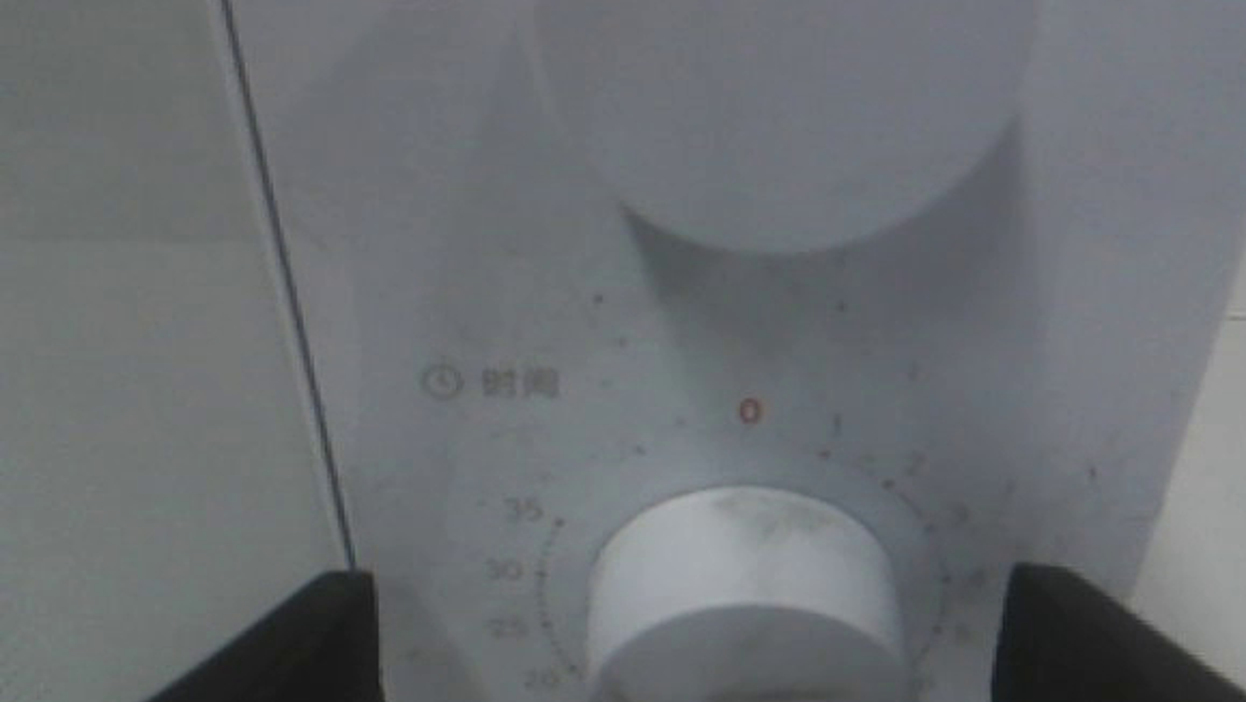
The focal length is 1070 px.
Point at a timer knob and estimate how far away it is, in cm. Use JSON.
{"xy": [743, 632], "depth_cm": 11.0}
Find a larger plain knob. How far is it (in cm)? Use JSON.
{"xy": [788, 50], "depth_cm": 7.7}
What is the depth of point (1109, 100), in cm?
9.6
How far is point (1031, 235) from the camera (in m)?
0.10
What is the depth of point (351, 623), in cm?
10.7
